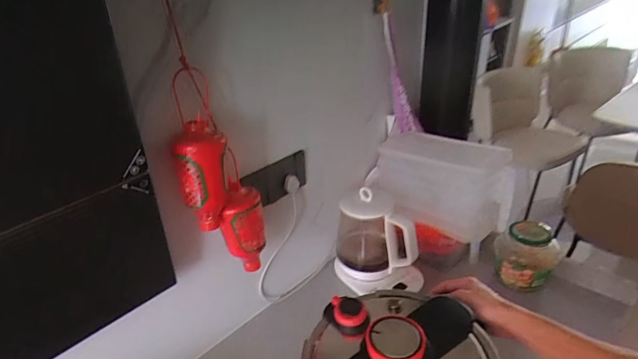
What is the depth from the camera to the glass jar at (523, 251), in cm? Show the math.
Edge pixels: (528, 220), (528, 291)
Physical size across the view ~ 16.1 cm
Size in the image = 291 - 220 = 71 px
Focal length ~ 390 px
Distance = focal length * physical size / size in the image = 390 * 16.1 / 71 = 88.4 cm
